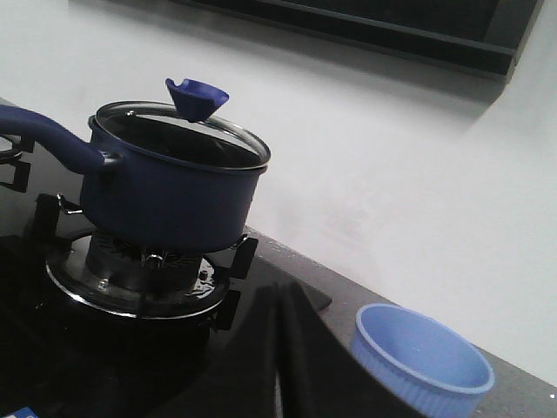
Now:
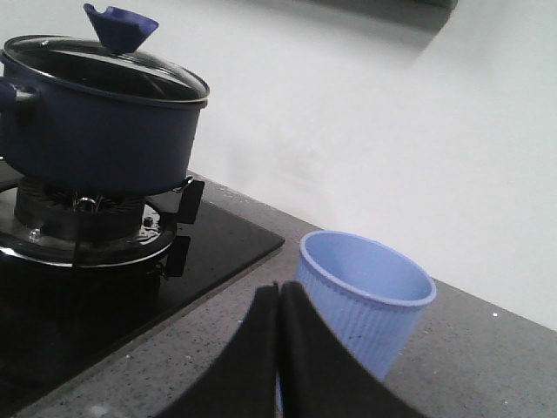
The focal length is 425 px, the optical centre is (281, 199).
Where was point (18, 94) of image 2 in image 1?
[106, 160]
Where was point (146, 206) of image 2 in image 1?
[203, 260]
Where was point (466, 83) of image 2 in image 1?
[521, 154]
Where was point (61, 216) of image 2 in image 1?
[128, 268]
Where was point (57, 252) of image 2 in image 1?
[121, 303]
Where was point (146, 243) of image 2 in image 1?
[201, 297]
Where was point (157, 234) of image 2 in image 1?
[212, 288]
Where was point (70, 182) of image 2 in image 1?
[140, 238]
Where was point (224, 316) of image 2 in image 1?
hidden
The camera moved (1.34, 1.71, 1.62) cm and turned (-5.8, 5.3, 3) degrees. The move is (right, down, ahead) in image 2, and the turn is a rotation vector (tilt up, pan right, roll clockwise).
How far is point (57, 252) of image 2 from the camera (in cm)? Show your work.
Match in image 1: (121, 303)
Lens distortion: small
With the camera's turn undone = (121, 303) rotated by (5.8, -5.3, -3) degrees = (83, 271)
Disparity in x = 83 − 57 = 26 px
Pixels from centre = 83 − 281 = -198 px
Depth = (focal length × move right − pixels from centre × move ahead) ÷ disparity = (425 × 1.34 − (-198) × 1.62) ÷ 26 = (569.5 − (-320.76)) ÷ 26 = 890.26 ÷ 26 = 34.2 cm
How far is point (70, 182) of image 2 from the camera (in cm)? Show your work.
Match in image 1: (140, 238)
Lens distortion: small
With the camera's turn undone = (140, 238) rotated by (5.8, -5.3, -3) degrees = (97, 204)
Disparity in x = 97 − 70 = 27 px
Pixels from centre = 97 − 281 = -184 px
Depth = (focal length × move right − pixels from centre × move ahead) ÷ disparity = (425 × 1.34 − (-184) × 1.62) ÷ 27 = (569.5 − (-298.08)) ÷ 27 = 867.58 ÷ 27 = 32.1 cm
